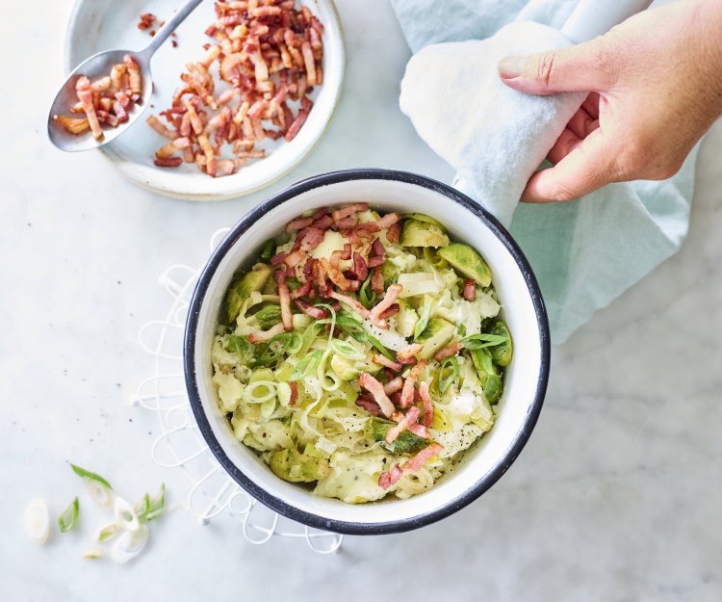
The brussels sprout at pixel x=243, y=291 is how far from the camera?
The depth is 0.571 m.
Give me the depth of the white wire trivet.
It's 0.656 m away.
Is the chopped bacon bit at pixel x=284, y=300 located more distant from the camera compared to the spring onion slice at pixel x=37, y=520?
no
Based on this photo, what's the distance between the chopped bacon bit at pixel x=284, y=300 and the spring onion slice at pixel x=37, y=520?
Close to 0.218 m.
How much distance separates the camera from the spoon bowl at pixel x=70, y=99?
Depth: 0.636 m.
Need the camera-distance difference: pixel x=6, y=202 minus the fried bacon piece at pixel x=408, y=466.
Pixel x=6, y=202 is 0.095 m farther back.
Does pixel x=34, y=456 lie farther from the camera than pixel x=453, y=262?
yes
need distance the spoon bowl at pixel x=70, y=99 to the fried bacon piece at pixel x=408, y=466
Close to 0.274 m.
